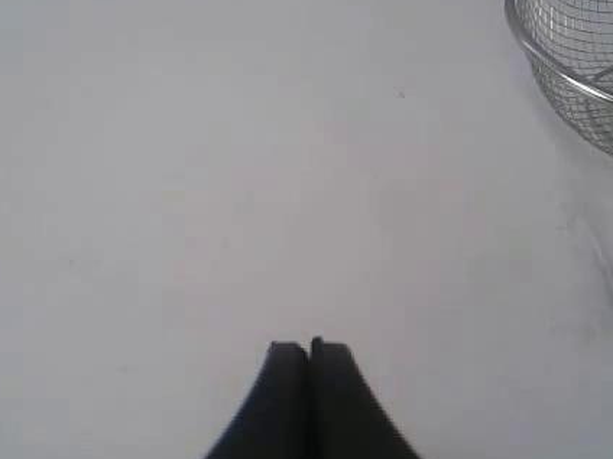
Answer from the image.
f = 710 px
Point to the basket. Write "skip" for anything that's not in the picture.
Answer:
column 532, row 51
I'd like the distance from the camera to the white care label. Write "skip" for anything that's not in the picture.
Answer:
skip
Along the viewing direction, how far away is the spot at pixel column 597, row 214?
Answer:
Close to 335 mm.
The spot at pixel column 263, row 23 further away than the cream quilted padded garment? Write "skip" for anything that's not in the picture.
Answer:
skip
